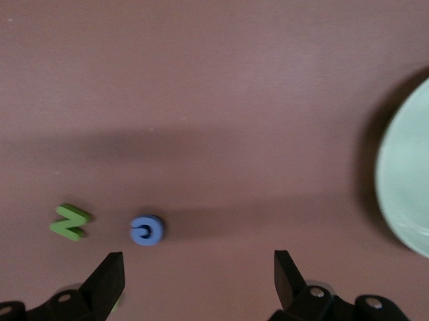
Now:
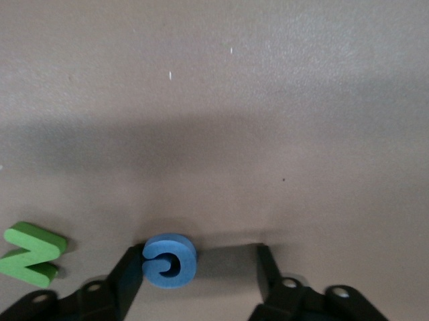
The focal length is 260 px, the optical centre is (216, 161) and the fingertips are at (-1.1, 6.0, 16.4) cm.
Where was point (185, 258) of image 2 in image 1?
[155, 228]
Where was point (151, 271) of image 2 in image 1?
[135, 235]
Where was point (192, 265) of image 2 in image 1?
[159, 232]
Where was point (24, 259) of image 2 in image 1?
[65, 224]
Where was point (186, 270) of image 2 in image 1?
[155, 235]
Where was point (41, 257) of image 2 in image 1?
[75, 223]
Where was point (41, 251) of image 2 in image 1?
[75, 220]
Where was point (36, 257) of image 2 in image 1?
[72, 223]
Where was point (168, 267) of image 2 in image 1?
[145, 233]
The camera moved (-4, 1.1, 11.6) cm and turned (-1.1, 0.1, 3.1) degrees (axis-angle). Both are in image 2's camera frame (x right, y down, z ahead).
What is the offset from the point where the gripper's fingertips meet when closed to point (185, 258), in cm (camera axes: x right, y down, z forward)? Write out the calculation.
Match in image 1: (155, 228)
Lens distortion: small
Without the rotation = (155, 228) rotated by (1.1, -0.1, -3.1) degrees = (158, 226)
Parallax in y = 226 - 258 = -32 px
Pixels from centre = 226 - 161 = 65 px
Depth = (focal length * move down - pixels from centre * move ahead) / parallax = (260 * 1.1 - 65 * 11.6) / (-32) = (286 - 754) / (-32) = -468 / (-32) = 14.6 cm
Right of the camera = (x - centre x) * depth / focal length = (185 - 216) * 14.6 / 260 = -1.7 cm
Down from the camera = (y - centre y) * depth / focal length = (258 - 161) * 14.6 / 260 = 5.4 cm
Offset = (right, down, depth) - fingertips = (-1.7, 5.4, 14.6) - (-1.1, 6.0, 16.4) = (-0.6, -0.6, -1.8) cm
Between the fingers? yes
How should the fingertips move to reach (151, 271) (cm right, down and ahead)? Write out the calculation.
Match in image 1: (135, 235)
Lens distortion: small
Without the rotation = (135, 235) rotated by (1.1, -0.1, -3.1) degrees = (139, 234)
Parallax in y = 234 - 271 = -37 px
Pixels from centre = 234 - 161 = 73 px
Depth = (focal length * move down - pixels from centre * move ahead) / parallax = (260 * 1.1 - 73 * 11.6) / (-37) = (286 - 846.8) / (-37) = -560.8 / (-37) = 15.2 cm
Right of the camera = (x - centre x) * depth / focal length = (151 - 216) * 15.2 / 260 = -3.8 cm
Down from the camera = (y - centre y) * depth / focal length = (271 - 161) * 15.2 / 260 = 6.4 cm
Offset = (right, down, depth) - fingertips = (-3.8, 6.4, 15.2) - (-1.1, 6.0, 16.4) = (-2.7, 0.4, -1.2) cm
Between the fingers? maybe
